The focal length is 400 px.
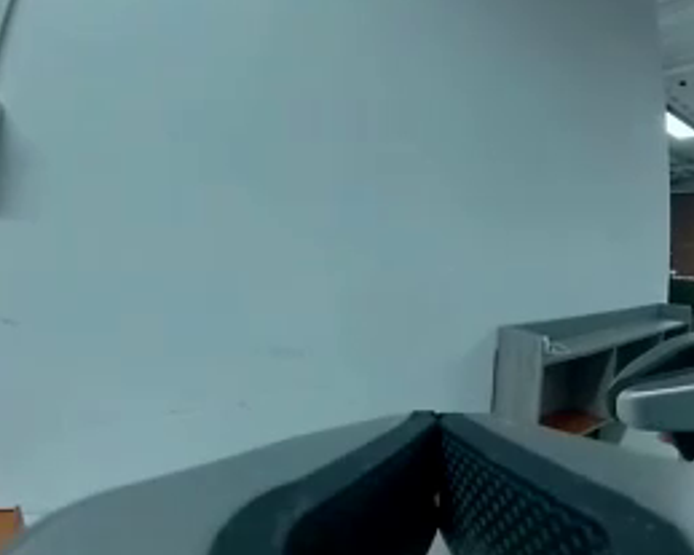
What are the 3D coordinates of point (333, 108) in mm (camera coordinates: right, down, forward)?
(-31, -311, 712)

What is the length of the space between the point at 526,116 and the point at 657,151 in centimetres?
80.0

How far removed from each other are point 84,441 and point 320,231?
1.734ft

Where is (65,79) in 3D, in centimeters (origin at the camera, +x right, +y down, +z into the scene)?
(-44.8, -28.8, 53.8)

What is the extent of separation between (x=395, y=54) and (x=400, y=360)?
2.074 feet

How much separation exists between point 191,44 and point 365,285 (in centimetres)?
52.8

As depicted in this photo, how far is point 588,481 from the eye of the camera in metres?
0.066

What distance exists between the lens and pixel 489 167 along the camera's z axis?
0.872 meters

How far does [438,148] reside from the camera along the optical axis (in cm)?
81.1

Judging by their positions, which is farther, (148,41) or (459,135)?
(459,135)

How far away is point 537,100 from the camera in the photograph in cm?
91.9

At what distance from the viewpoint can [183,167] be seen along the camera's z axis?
629mm

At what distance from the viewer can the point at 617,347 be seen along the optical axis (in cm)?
95.9

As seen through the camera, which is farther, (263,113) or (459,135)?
(459,135)

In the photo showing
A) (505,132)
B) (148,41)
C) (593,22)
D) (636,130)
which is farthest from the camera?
(636,130)

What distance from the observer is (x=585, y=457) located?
7.7 cm

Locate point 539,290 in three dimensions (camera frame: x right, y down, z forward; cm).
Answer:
(50.0, 4.4, 98.1)

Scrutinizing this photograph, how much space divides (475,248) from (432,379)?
0.308m

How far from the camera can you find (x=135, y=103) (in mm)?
585

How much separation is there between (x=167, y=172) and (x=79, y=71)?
216 millimetres

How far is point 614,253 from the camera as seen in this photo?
1.122 meters

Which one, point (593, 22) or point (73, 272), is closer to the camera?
point (73, 272)

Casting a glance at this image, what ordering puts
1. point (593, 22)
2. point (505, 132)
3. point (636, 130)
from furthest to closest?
point (636, 130), point (593, 22), point (505, 132)
